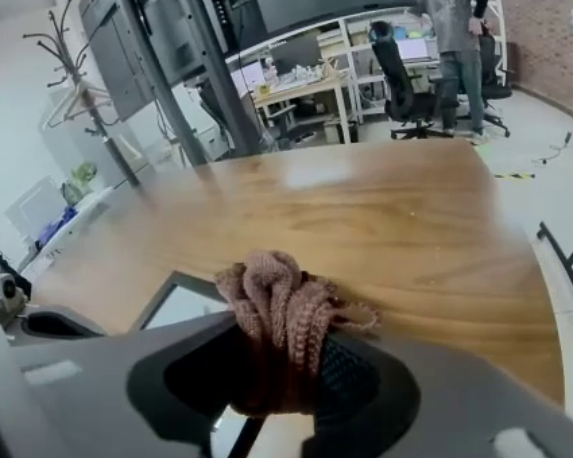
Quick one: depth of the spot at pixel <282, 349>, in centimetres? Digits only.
9.1
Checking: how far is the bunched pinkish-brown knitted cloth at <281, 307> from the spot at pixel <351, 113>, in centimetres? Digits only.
311.6
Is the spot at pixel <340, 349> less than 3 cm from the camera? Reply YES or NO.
NO.
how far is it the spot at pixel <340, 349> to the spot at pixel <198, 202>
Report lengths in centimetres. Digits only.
35.6
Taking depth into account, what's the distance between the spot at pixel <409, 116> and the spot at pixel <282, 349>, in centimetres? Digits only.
197.5
